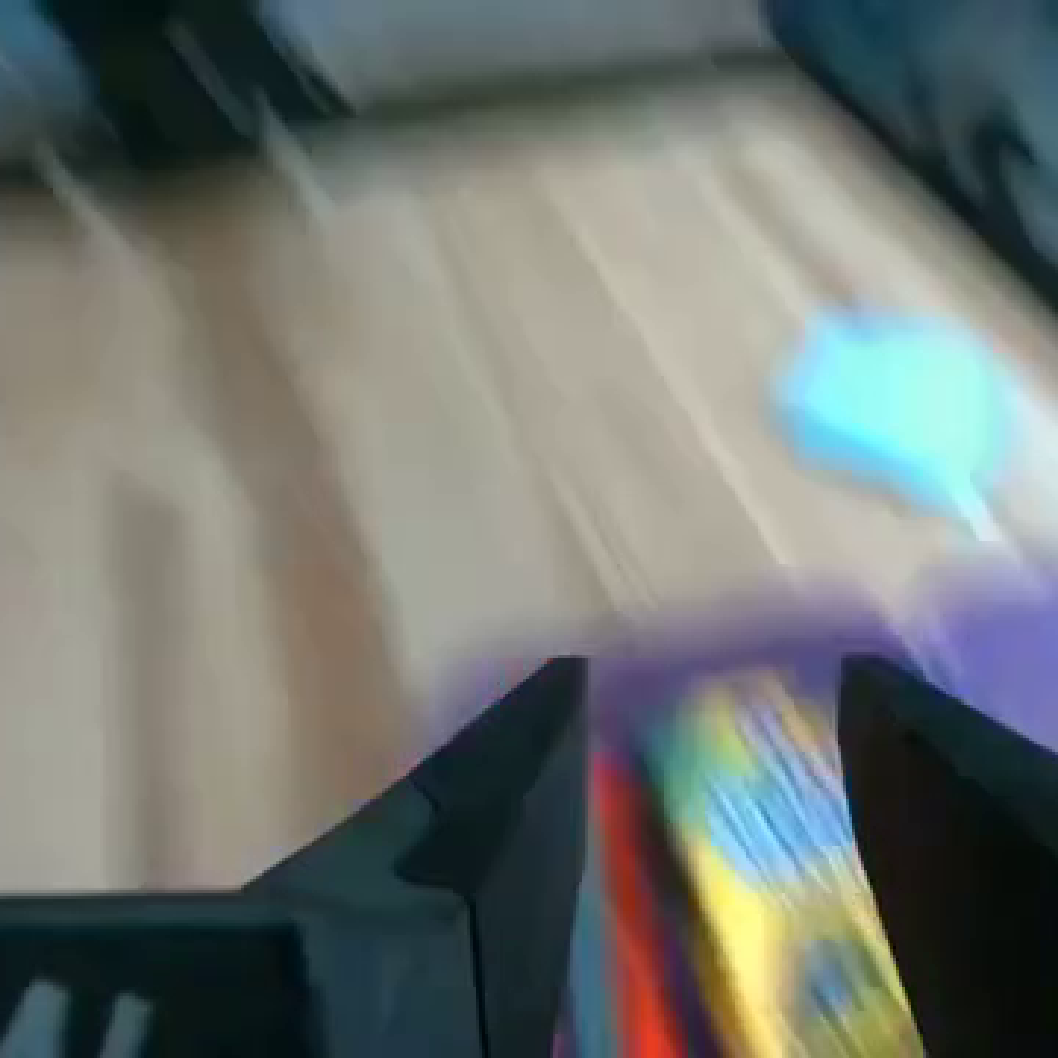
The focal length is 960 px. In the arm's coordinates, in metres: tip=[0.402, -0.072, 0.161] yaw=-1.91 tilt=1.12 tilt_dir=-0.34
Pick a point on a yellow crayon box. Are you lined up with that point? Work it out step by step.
Yellow crayon box: pixel (771, 833)
Where the gripper would land if lowered vertically: below the image
Error right in the image: about 0.031 m
Error up in the image: about 0.065 m
Image right, in the arm's axes = (cos(yaw), sin(yaw)) = (cos(-1.91), sin(-1.91)) = (-0.333, -0.943)
Image up, in the arm's axes = (-sin(yaw), cos(yaw)) = (0.943, -0.333)
Move = error right * image right + error up * image up = 0.031 * (-0.333, -0.943) + 0.065 * (0.943, -0.333) = (0.051, -0.051) m
Target = tip + move = (0.402, -0.072) + (0.051, -0.051) = (0.453, -0.123) m
Length of the move = sqrt(0.051^2 + (-0.051)^2) = 0.072 m
Lined up (within 0.02 m)? 0.072 >= 0.02, so no
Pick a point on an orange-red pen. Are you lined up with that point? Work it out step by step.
Orange-red pen: pixel (633, 880)
Where the gripper would land if lowered vertically: below the image
Error right in the image: about -0.009 m
Error up in the image: about 0.051 m
Image right, in the arm's axes = (cos(yaw), sin(yaw)) = (cos(-1.91), sin(-1.91)) = (-0.333, -0.943)
Image up, in the arm's axes = (-sin(yaw), cos(yaw)) = (0.943, -0.333)
Move = error right * image right + error up * image up = -0.009 * (-0.333, -0.943) + 0.051 * (0.943, -0.333) = (0.051, -0.008) m
Target = tip + move = (0.402, -0.072) + (0.051, -0.008) = (0.453, -0.080) m
Length of the move = sqrt(0.051^2 + (-0.008)^2) = 0.052 m
Lined up (within 0.02 m)? 0.052 >= 0.02, so no
